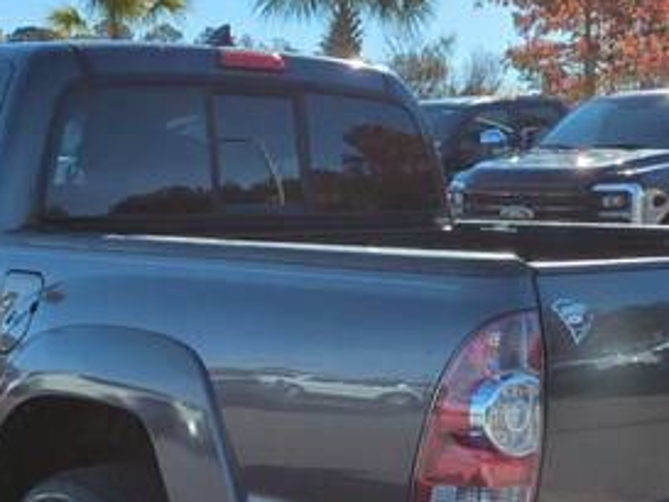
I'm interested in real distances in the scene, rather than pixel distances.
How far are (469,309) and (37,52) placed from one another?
76.1 inches

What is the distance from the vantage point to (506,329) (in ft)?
7.76

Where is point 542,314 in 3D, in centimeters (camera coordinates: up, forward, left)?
(-12, 240, -39)

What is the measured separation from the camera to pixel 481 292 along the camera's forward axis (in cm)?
239

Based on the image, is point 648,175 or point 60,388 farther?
point 648,175

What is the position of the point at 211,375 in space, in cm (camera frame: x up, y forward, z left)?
(-27, 278, 27)

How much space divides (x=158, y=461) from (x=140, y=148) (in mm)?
1285

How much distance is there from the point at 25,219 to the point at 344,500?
1515 mm

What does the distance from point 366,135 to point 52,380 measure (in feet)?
6.00

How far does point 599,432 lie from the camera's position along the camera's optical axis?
8.21 feet

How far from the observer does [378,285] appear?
8.31 ft

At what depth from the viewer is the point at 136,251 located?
3091mm

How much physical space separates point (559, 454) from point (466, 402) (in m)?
0.23

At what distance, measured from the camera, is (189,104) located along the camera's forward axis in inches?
160

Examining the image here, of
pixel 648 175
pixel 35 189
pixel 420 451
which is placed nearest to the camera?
pixel 420 451

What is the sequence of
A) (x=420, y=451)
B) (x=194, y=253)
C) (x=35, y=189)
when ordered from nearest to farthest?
(x=420, y=451)
(x=194, y=253)
(x=35, y=189)

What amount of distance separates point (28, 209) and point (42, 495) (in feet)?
2.82

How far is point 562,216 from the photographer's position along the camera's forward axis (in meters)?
10.4

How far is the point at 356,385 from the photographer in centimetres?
252

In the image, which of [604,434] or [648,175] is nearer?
[604,434]

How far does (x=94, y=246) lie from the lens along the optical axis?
10.6 ft

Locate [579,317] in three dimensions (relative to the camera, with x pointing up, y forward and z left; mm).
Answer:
(-127, 2460, -466)

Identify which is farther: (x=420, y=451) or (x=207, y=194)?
(x=207, y=194)
